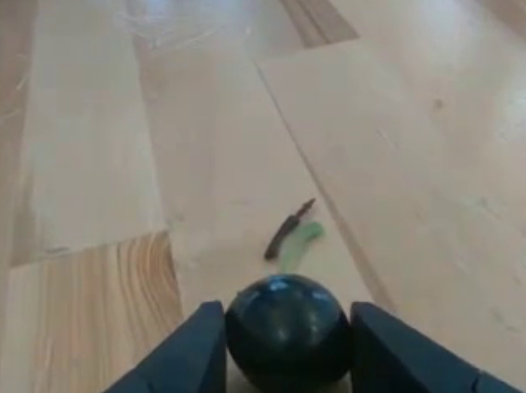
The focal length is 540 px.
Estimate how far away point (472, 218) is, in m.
0.138
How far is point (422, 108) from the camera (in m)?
0.173
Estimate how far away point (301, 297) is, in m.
0.104
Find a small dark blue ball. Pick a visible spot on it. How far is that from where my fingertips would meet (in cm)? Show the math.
Where the fingertips would meet: pixel (295, 327), depth ≈ 11.0 cm
Small dark blue ball: pixel (287, 322), depth ≈ 10.1 cm
Ahead = object depth − fingertip depth = 10.1 − 11.0 = -0.9 cm
Right of the fingertips ≈ -0.2 cm
Down from the fingertips ≈ -0.2 cm
Total distance = √(ahead² + right² + down²) = √((-0.9)² + (-0.2)² + (-0.2)²) = 0.9 cm
